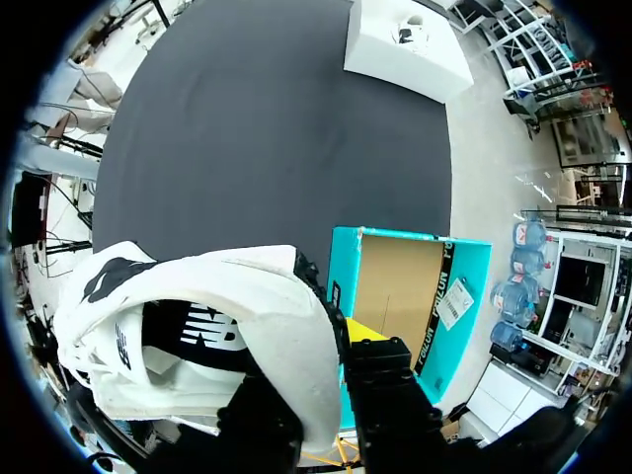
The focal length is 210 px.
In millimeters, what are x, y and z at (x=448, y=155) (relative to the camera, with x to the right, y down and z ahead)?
(314, -233, 453)

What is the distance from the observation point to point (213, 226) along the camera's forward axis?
362 millimetres

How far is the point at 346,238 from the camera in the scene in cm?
31.8

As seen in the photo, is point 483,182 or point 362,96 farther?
point 483,182

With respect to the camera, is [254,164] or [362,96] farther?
[362,96]

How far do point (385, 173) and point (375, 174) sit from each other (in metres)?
0.024

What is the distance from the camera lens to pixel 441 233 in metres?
0.463

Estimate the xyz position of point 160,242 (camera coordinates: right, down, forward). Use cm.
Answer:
(-36.8, -0.1, 33.7)

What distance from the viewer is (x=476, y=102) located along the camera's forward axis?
4.573ft

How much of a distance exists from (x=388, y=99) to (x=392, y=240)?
13.75 inches

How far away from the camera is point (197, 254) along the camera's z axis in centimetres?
35.9

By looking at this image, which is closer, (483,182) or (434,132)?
(434,132)

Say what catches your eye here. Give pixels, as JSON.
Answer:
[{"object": "shoe", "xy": [198, 327]}]

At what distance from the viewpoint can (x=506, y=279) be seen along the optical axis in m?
1.641

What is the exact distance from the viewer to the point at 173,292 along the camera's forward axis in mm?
64

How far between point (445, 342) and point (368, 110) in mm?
571

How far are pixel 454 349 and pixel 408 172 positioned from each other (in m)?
0.420

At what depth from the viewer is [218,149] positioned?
34.7 cm
